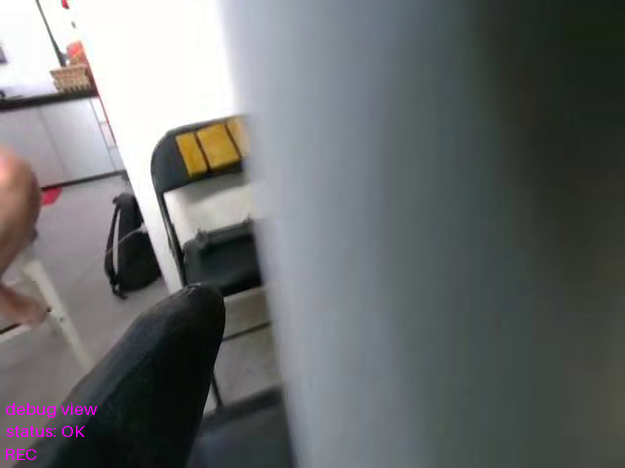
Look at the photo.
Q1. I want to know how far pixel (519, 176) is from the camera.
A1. 4.8 cm

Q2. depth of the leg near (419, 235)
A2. 5.1 cm

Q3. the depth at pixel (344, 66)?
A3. 4.5 cm

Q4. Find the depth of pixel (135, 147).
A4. 89.6 cm

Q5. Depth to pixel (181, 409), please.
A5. 7.1 cm

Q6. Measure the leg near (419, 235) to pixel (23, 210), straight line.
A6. 110.4 cm

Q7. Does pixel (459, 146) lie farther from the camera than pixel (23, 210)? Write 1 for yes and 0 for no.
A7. 0

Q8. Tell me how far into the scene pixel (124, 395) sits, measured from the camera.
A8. 6.2 cm

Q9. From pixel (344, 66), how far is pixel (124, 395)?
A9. 5.8 cm

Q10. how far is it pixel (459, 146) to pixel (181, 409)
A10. 6.4 cm

